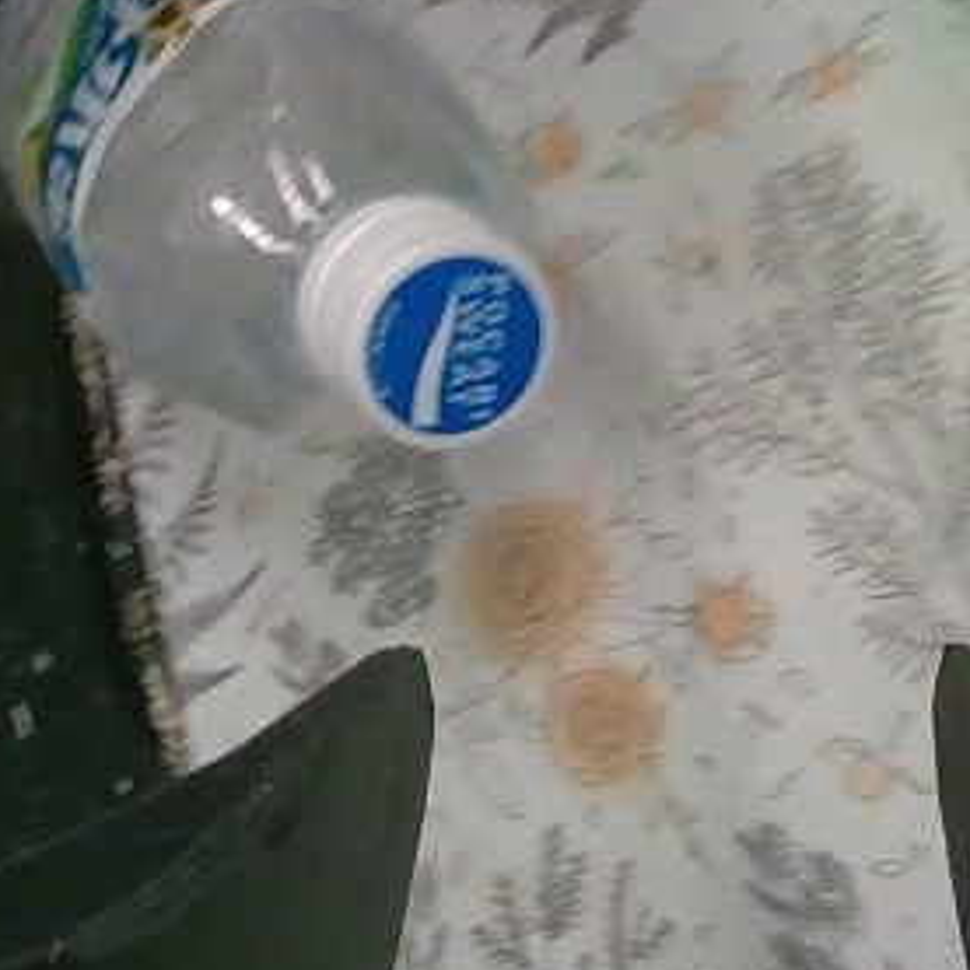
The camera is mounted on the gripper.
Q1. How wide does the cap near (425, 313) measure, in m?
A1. 0.034 metres.

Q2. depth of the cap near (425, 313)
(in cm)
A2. 17.5 centimetres.

